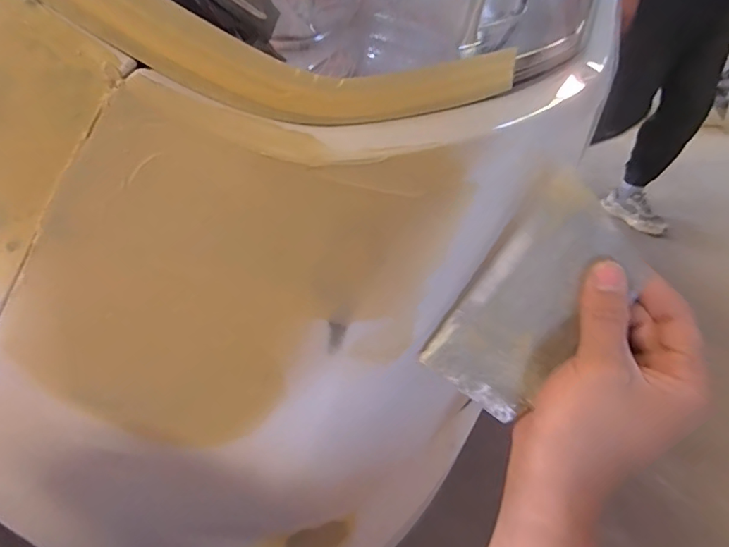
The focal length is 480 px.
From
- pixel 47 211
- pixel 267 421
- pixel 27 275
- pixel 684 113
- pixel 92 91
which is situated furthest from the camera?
pixel 684 113

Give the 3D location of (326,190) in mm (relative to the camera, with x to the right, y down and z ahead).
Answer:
(-16, -36, 208)

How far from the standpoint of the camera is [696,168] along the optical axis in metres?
2.20

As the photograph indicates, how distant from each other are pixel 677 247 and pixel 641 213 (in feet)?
0.61

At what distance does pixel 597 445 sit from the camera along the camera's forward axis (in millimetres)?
247

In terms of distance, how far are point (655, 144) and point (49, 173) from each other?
2.07m

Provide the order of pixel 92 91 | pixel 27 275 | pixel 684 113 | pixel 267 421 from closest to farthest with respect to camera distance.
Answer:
pixel 92 91, pixel 27 275, pixel 267 421, pixel 684 113

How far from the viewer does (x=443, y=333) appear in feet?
0.99

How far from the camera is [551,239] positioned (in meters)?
0.28

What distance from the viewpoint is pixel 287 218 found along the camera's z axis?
211mm

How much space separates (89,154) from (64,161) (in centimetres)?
1.3

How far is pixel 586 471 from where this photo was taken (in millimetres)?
249

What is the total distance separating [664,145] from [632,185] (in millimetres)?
191

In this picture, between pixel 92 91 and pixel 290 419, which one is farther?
pixel 290 419

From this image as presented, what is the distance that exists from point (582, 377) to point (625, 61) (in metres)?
1.77

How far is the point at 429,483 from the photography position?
0.58m

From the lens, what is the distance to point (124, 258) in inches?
8.61

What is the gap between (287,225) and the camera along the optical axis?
21.3 centimetres

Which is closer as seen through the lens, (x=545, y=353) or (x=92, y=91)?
(x=92, y=91)

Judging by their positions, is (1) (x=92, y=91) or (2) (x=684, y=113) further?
(2) (x=684, y=113)

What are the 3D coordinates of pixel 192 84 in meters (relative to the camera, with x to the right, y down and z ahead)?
(-0.066, -0.073, 0.186)

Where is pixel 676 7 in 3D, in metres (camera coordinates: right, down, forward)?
(0.974, -0.831, 1.507)
